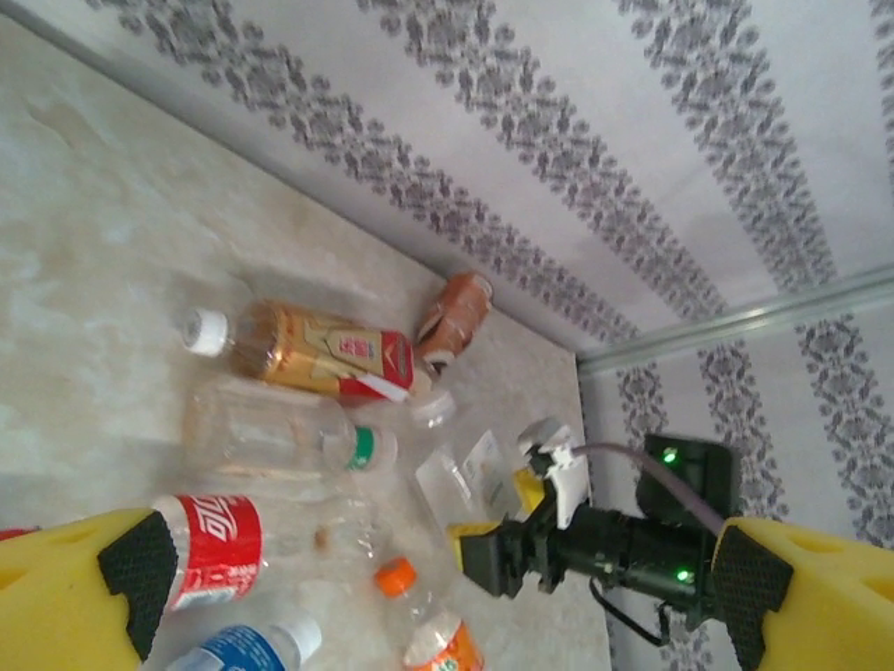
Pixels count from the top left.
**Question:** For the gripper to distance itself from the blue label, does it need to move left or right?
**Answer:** right

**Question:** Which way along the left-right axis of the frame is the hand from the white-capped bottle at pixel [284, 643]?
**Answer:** right

